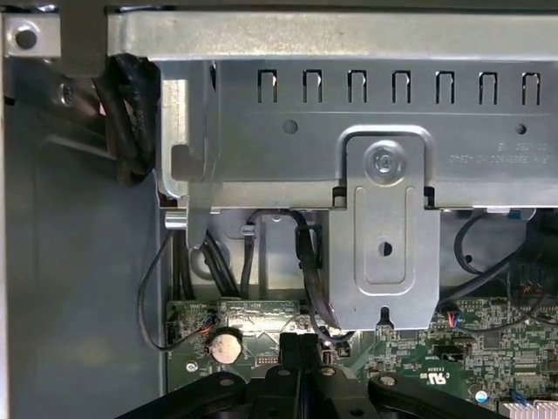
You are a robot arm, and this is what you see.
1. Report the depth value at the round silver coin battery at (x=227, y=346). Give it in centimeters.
~22.4 centimeters.
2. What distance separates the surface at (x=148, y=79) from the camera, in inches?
~4.3 inches.
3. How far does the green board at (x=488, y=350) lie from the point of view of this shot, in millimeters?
~234 millimeters.
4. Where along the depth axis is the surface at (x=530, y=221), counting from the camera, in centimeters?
~18.5 centimeters.
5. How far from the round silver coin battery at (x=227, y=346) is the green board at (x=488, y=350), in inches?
~7.0 inches.
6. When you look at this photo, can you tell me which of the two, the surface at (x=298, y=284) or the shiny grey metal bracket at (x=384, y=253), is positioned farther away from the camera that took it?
The surface at (x=298, y=284).
